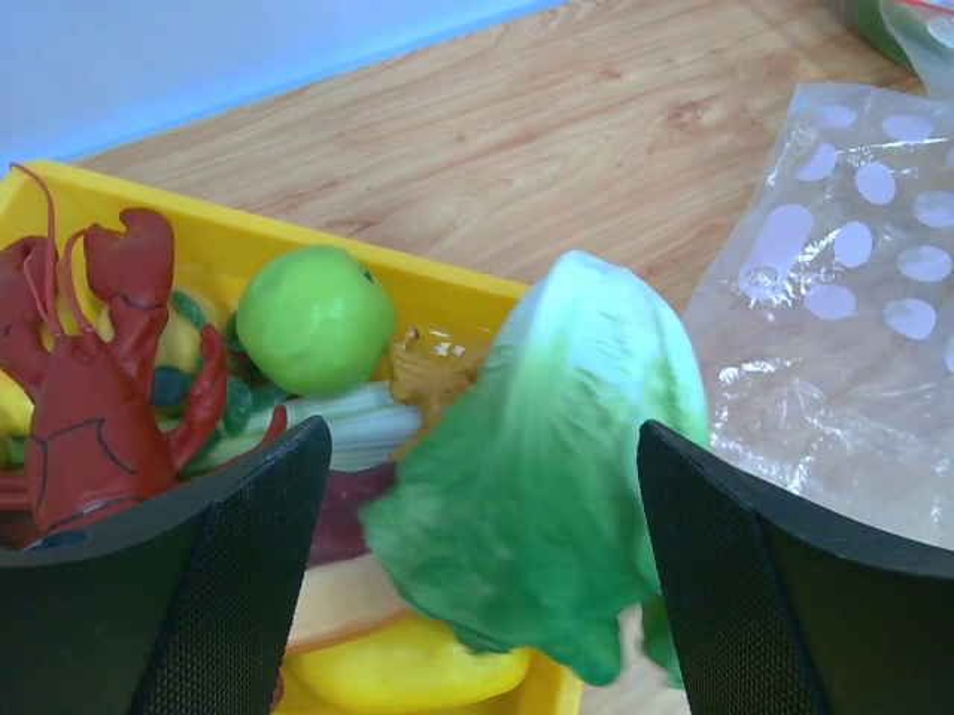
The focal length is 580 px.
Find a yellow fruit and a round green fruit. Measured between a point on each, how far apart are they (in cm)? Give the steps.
Yellow fruit: at (409, 666), depth: about 26.3 cm
Round green fruit: at (316, 319), depth: about 27.9 cm
Gap in the image plane: about 16.6 cm
Depth gap = 27.9 - 26.3 = 1.6 cm
Distance = sqrt(gap in the image plane^2 + depth gap^2) = sqrt(16.6^2 + 1.6^2) = 16.7 cm
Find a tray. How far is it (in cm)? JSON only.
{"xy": [458, 306], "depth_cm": 34.7}
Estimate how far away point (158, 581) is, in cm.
7.5
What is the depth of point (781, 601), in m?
0.08
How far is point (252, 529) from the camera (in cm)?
10.0
